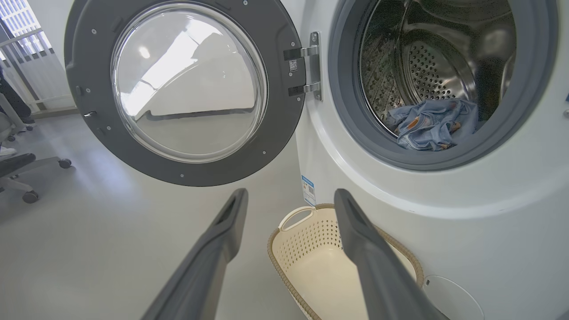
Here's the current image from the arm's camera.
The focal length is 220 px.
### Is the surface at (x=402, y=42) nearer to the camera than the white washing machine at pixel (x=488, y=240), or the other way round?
white washing machine at pixel (x=488, y=240)

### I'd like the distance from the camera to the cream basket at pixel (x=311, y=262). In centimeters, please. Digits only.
56.7

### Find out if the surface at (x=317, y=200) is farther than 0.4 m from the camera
yes

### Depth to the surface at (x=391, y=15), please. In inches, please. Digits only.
19.3

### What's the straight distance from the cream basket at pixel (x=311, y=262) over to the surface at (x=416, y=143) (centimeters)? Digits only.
38.3

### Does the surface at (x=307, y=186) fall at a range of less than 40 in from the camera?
yes

